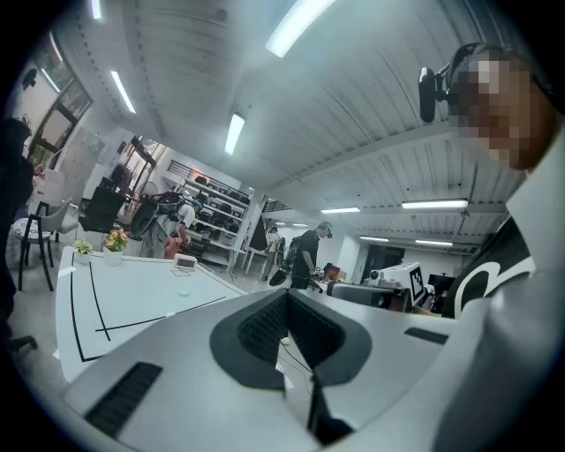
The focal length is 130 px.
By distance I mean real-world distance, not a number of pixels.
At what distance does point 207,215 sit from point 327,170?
300.3cm

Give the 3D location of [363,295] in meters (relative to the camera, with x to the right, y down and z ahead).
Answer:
(0.107, 0.097, 0.156)

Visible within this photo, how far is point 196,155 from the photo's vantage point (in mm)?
3230

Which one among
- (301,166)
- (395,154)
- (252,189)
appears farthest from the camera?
(252,189)

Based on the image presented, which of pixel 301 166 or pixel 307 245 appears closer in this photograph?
pixel 307 245

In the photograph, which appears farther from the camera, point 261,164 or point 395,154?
point 261,164

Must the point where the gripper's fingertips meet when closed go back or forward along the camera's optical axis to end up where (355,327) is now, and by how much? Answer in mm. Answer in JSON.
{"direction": "back", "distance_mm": 56}

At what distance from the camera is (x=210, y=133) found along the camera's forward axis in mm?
2296

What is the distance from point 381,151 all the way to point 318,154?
108.6cm

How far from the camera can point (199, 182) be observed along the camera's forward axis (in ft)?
9.953

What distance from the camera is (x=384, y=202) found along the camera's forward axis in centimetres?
274.3

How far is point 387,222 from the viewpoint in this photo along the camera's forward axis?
11.234ft

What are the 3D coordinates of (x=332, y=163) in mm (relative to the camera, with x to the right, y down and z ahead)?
(842, -1092, 2184)

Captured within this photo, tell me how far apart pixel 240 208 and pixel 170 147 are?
117.27 inches

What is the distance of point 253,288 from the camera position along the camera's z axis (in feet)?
9.270

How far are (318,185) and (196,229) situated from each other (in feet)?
10.716

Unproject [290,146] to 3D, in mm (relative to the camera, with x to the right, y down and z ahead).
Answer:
(106, -1438, 2222)

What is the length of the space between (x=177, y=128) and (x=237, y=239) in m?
3.253

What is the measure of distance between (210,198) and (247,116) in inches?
91.77

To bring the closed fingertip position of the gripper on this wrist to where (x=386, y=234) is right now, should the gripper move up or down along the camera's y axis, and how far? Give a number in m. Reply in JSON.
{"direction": "down", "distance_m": 0.278}

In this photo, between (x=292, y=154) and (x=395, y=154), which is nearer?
(x=395, y=154)

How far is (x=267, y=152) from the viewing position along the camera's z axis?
2.552 m

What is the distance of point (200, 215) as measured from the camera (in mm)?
3077

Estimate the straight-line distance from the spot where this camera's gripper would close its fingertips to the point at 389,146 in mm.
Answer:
2122

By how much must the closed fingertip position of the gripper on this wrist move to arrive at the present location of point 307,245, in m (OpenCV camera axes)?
(0.303, 0.236, 1.698)

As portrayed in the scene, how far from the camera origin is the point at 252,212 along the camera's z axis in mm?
3908

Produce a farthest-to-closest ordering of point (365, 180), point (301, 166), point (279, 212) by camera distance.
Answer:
point (279, 212) → point (301, 166) → point (365, 180)
